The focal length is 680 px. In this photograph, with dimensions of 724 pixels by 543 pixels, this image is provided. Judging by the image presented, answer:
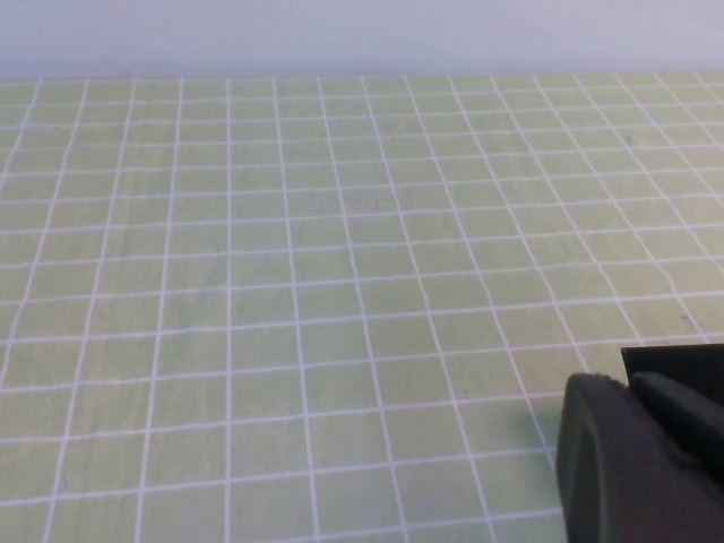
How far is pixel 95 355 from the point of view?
46.0cm

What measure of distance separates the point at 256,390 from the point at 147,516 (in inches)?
3.92

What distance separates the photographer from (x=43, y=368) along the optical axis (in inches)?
17.77

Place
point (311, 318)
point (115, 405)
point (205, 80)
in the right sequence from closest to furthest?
point (115, 405) → point (311, 318) → point (205, 80)

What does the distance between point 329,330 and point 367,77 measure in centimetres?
37.8

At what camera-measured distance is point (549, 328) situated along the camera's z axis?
0.489m

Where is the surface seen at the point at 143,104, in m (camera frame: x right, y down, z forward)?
(-0.218, -0.179, 0.697)

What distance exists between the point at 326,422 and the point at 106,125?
40.7cm

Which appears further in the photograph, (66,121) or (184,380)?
(66,121)

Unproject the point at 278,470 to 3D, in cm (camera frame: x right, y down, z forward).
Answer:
(-4.6, 11.1, 40.2)

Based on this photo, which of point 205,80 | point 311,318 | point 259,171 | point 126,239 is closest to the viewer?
point 311,318

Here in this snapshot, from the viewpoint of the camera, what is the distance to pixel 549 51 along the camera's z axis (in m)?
0.761

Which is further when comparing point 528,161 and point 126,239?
point 528,161

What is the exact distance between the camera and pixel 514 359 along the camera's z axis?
1.533ft

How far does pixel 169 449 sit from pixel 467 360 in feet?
0.659

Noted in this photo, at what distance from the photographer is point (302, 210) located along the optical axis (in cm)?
57.9

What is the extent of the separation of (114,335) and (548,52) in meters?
0.557

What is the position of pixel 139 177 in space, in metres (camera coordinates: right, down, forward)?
(-0.193, -0.092, 0.608)

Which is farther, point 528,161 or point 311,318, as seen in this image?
point 528,161

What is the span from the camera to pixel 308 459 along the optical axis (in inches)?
16.01

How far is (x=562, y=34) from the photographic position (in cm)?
74.8

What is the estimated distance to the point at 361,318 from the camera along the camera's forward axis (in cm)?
49.0

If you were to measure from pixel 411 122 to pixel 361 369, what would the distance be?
0.322 m
